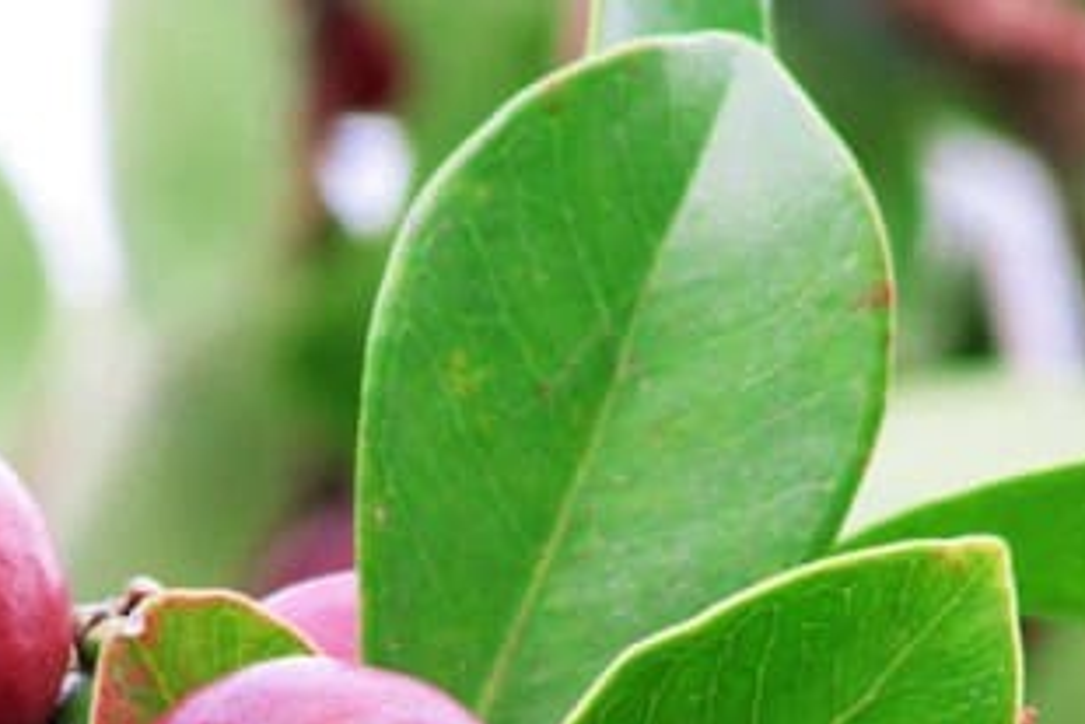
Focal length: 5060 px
For a two-finger grasp, how wide is the green leaf seen at x=610, y=372?
(A) 7 centimeters
(B) 16 centimeters
(C) 1 centimeter
(D) 3 centimeters
Answer: D
What's the distance from my viewpoint to the green leaf seen at x=610, y=372?
(A) 32 centimeters
(B) 19 centimeters
(C) 11 centimeters
Answer: A
